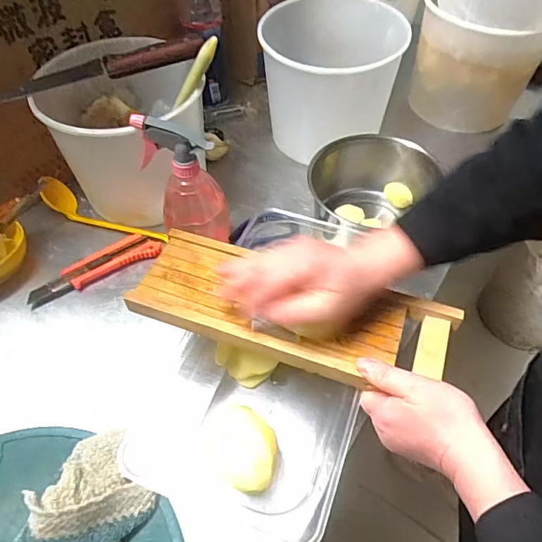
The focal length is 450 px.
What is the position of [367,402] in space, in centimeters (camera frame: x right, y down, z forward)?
(8.2, 11.2, 37.9)

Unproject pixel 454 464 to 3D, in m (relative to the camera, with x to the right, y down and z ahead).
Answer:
(0.132, 0.139, 0.321)

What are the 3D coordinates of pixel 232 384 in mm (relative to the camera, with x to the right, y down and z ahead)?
(-44, 130, 508)

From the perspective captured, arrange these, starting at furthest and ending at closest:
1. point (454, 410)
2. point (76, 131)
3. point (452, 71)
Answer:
point (452, 71) → point (76, 131) → point (454, 410)

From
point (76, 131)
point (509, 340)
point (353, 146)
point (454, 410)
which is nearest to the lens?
point (454, 410)

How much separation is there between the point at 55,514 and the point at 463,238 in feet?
1.336

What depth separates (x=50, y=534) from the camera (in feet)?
1.215

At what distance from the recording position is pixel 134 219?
0.625 meters

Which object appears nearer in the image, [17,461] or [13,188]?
[17,461]

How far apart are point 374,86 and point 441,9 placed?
161 mm

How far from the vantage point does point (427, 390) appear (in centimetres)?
34.4

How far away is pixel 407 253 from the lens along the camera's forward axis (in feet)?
1.233

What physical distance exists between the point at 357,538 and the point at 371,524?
4.6 centimetres

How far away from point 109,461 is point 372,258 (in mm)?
307

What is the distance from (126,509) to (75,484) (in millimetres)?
53

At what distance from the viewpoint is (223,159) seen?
2.356 feet

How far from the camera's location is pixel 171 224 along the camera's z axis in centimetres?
57.9

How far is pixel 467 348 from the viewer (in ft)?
4.511

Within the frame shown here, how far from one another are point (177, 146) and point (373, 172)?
0.300 m

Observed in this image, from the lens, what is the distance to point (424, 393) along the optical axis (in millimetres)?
343

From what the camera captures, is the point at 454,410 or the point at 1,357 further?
the point at 1,357

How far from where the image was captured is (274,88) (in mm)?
642

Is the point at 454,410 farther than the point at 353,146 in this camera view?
No
